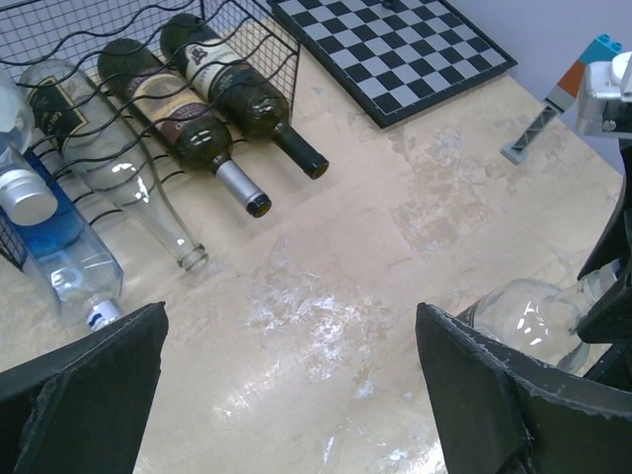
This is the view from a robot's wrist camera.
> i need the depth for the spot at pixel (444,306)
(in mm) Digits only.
510
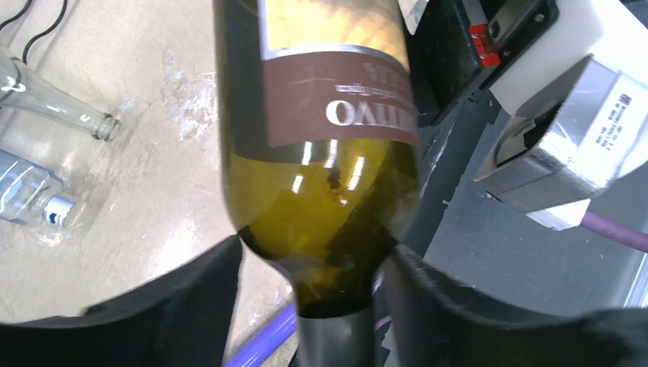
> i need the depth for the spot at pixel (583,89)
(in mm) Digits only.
92
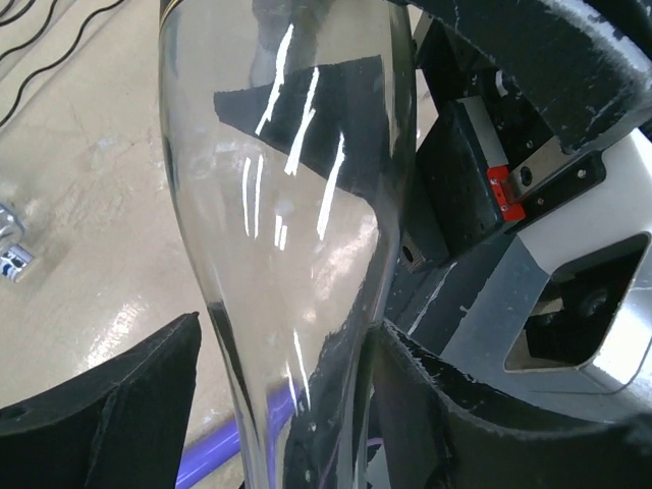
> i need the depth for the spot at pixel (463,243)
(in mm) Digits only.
170
